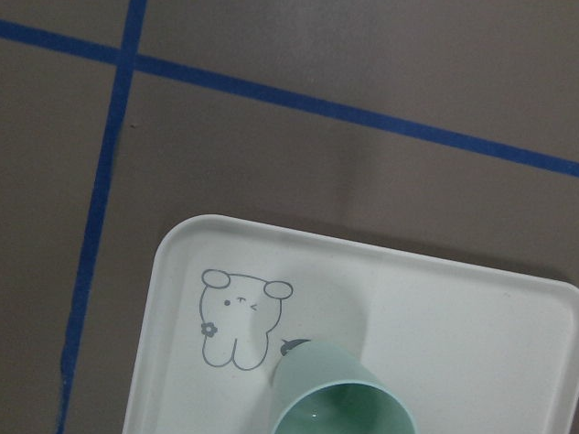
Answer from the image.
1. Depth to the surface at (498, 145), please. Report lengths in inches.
About 12.6 in
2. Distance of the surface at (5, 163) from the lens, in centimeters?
About 27.8 cm
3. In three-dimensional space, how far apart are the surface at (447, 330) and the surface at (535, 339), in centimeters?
About 7.5 cm
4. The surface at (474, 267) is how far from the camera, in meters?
About 0.316 m
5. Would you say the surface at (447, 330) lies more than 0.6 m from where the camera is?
Nope
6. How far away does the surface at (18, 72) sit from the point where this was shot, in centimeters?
About 27.5 cm
